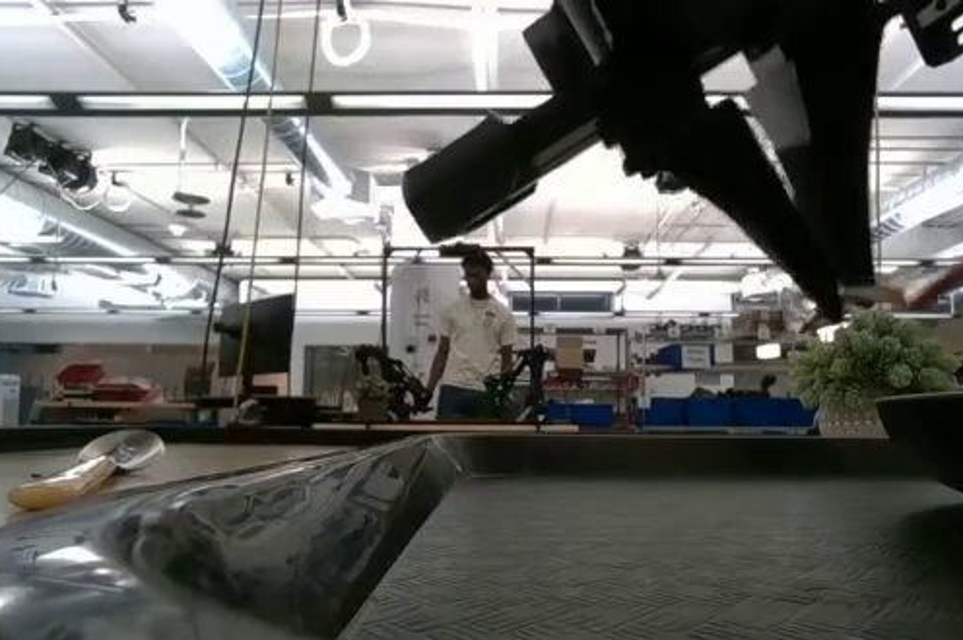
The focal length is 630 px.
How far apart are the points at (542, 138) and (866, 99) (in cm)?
8.2
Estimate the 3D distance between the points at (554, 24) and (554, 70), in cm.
1.9
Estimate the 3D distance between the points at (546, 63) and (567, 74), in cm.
0.9
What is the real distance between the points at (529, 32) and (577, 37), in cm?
4.3
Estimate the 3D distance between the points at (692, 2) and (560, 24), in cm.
6.2
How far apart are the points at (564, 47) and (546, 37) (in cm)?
1.4
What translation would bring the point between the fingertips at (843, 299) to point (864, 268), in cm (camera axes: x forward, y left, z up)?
-1.1, 0.0, 0.8
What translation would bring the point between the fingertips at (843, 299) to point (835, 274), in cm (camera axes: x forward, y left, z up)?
-1.0, 0.8, 0.6
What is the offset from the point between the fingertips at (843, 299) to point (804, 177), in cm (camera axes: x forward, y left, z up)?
-1.1, 1.6, 3.3
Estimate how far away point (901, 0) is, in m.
0.14
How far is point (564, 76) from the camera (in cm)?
22.4
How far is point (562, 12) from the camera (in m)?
0.22
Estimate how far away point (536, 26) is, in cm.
23.3
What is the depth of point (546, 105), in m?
0.18
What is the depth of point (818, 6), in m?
0.16
